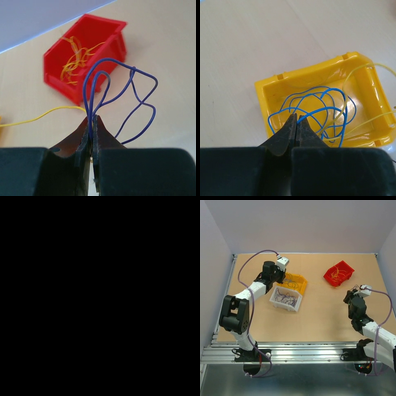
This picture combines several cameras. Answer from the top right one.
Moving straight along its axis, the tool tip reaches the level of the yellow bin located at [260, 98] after 1.8 in.
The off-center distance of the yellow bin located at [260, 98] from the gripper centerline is 1.9 in to the left.
